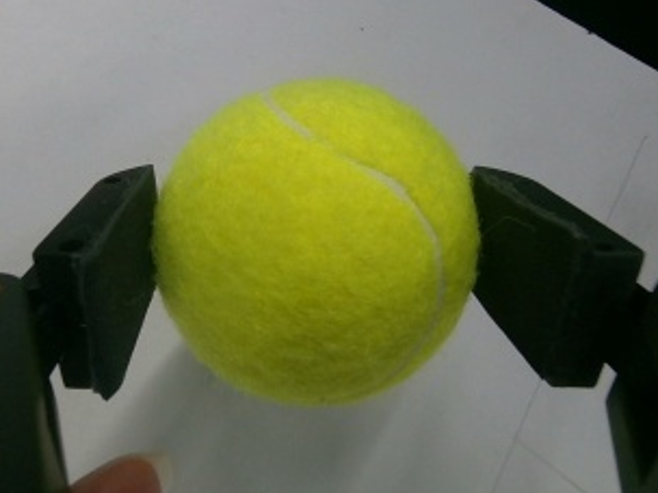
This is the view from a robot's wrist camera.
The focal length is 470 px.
Query: I'm about to grab the tennis ball. How wide is it?
Result: about 6.7cm
